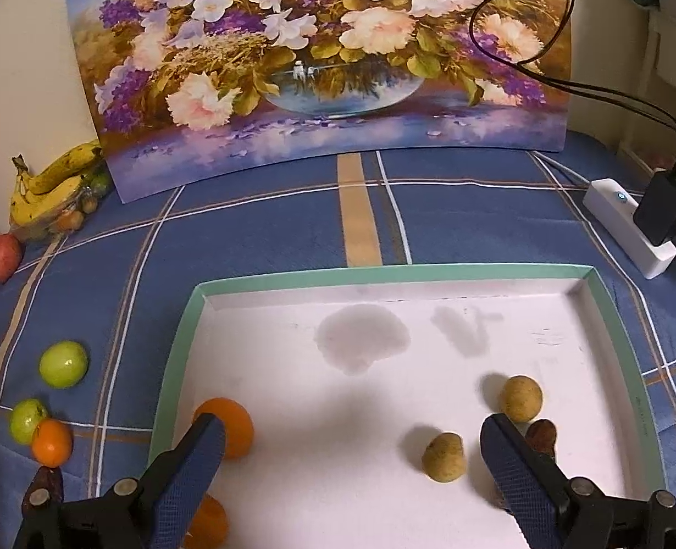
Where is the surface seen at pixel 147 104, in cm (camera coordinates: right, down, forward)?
(-22.0, -20.7, 31.2)

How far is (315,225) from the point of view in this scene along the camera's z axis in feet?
0.92

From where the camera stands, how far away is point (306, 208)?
0.30 meters

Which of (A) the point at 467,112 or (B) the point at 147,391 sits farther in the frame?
(A) the point at 467,112

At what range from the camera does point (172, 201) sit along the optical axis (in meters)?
0.36

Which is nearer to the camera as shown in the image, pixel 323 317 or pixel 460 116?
pixel 323 317

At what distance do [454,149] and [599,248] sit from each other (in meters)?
0.20

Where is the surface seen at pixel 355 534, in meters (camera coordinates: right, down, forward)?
(0.008, 0.131, 0.133)

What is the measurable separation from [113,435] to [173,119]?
0.33 metres

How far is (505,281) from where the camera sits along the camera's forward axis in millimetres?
211

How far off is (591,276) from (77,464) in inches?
16.11

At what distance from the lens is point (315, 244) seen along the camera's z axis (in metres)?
0.27

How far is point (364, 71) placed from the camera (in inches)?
12.26

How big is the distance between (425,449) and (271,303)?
13.9 centimetres

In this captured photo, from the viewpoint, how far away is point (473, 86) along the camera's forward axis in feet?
1.03

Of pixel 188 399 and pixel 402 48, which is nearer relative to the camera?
pixel 188 399

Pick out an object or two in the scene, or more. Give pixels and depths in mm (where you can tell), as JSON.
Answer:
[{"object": "flower painting", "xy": [325, 56], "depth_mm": 301}, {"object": "black plug", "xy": [666, 206]}, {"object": "brown fruit", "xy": [543, 437], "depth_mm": 135}]

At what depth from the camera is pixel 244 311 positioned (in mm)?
234
